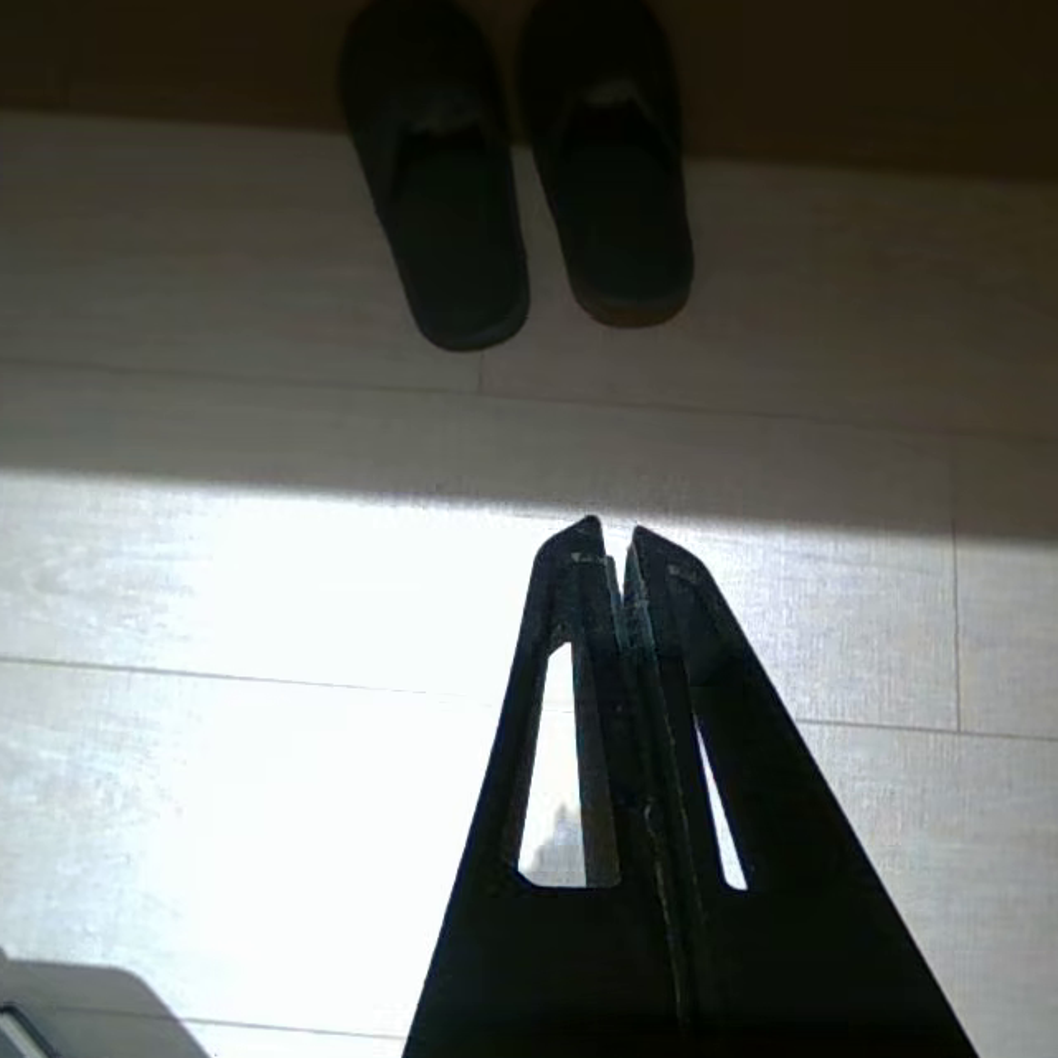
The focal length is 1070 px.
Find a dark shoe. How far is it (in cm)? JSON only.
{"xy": [418, 68], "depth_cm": 69.7}
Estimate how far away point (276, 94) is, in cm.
74.4
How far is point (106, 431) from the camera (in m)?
0.682
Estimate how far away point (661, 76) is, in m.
0.707
